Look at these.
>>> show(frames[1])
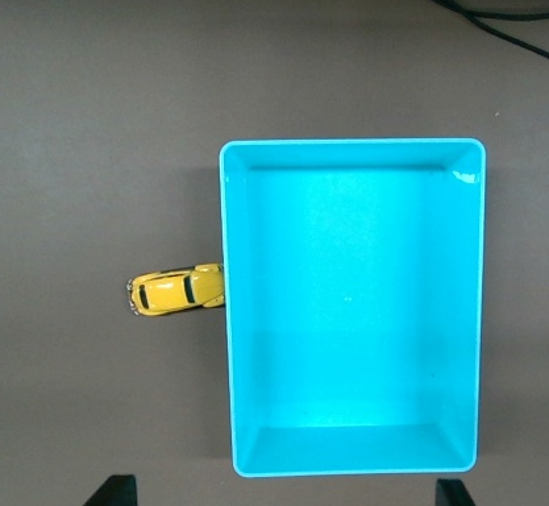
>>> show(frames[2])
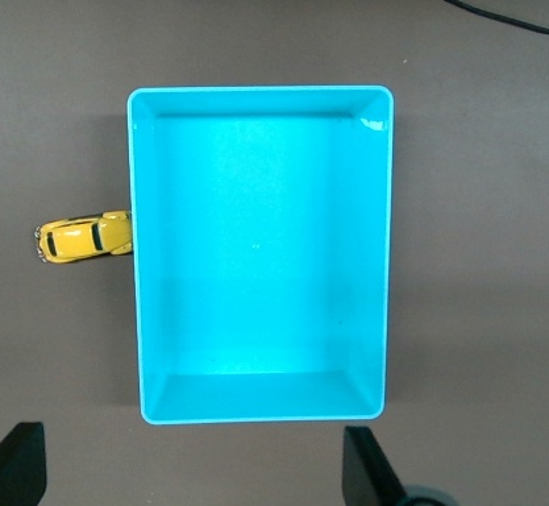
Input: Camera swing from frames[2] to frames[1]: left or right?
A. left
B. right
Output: A
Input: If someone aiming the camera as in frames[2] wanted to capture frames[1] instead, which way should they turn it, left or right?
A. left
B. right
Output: A
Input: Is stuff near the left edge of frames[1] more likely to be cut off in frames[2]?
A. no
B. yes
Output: B
